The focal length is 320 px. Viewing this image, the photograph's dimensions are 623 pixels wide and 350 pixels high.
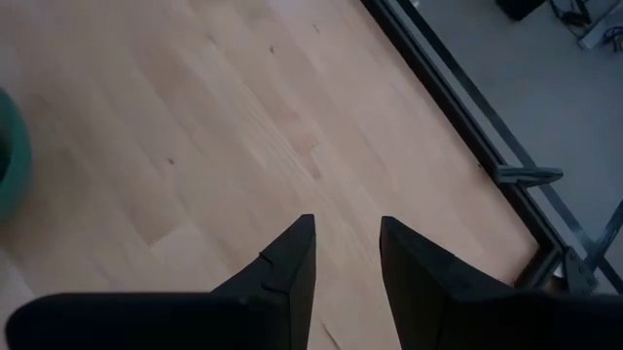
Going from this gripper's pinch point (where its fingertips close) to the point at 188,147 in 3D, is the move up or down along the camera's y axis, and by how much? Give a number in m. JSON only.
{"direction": "up", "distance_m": 0.049}

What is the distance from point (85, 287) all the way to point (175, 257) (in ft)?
0.248

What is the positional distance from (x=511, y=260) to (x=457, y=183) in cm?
12.8

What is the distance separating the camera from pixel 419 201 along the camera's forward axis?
1.326 feet

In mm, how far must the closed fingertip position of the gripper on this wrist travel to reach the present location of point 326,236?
249

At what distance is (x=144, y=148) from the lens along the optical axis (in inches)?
12.51

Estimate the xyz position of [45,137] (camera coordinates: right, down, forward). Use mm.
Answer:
(-251, -36, 293)

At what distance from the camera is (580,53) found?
1.945 meters

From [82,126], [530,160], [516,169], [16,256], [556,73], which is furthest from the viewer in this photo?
[556,73]

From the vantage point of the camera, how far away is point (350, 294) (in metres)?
0.344

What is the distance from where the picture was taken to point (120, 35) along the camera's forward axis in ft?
1.117

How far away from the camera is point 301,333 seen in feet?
0.254

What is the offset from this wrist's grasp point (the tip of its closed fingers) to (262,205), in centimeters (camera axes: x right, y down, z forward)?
(-6.4, 1.3, 23.0)

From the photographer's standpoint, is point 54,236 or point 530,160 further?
point 530,160

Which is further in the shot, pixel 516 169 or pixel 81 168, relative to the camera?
pixel 516 169

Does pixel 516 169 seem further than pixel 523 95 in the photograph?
No

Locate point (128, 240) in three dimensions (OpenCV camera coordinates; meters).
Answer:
(-0.172, 0.060, 0.291)

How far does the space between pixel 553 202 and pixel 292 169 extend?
5.473 ft

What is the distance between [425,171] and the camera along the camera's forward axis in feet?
1.379

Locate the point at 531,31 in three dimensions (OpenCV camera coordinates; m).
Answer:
(1.302, -0.859, 1.849)

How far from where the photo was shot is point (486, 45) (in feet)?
5.539

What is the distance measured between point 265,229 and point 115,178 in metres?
0.154

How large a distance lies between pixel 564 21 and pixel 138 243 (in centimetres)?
264.7

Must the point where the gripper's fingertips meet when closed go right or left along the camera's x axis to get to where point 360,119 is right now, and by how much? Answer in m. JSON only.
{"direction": "right", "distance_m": 0.052}

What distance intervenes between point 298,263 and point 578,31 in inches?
108.46

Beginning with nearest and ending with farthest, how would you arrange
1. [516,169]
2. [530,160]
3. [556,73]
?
[516,169]
[530,160]
[556,73]

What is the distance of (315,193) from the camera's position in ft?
1.190
